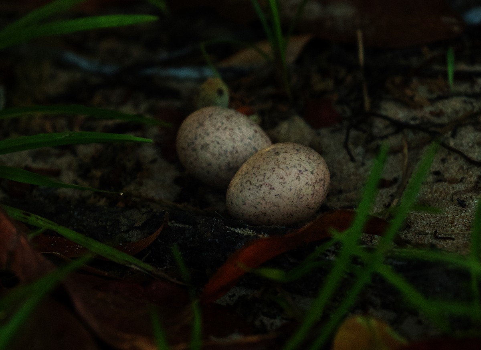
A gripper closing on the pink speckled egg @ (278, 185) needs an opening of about two centimetres.
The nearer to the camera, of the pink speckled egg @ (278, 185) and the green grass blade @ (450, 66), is the pink speckled egg.
